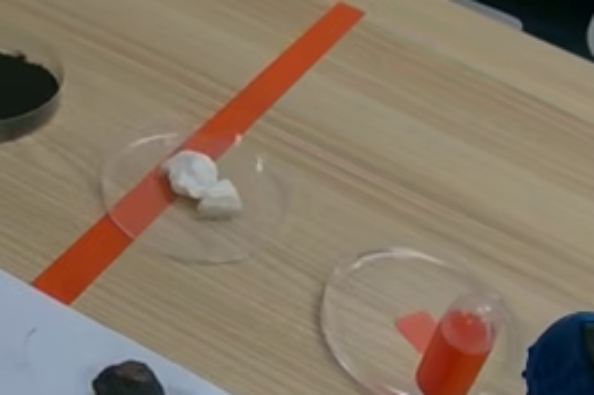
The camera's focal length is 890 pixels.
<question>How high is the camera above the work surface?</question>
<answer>It's 0.277 m up.</answer>
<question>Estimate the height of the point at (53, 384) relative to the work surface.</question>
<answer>Its height is 0.000 m.</answer>
